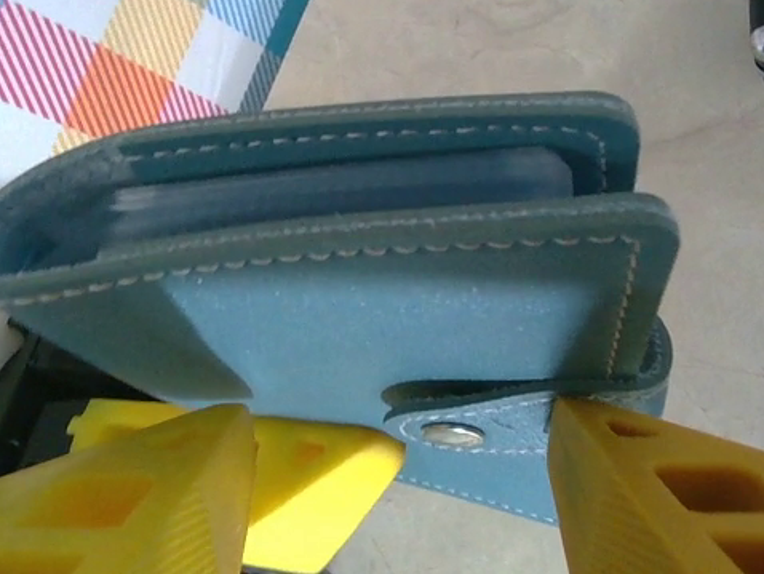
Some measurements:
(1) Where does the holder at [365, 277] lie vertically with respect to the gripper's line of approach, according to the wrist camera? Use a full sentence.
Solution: Measured in the wrist cam image, the holder at [365, 277]'s vertical distance from the end effector's aim line is 3.7 centimeters up.
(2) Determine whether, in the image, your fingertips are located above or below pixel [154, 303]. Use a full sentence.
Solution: In the image, the fingertips are below pixel [154, 303].
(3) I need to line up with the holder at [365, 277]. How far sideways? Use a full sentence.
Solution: Lining my fingers up with the holder at [365, 277] takes a sideways move of 0.4 centimeters left.
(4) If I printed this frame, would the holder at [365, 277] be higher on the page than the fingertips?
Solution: Yes.
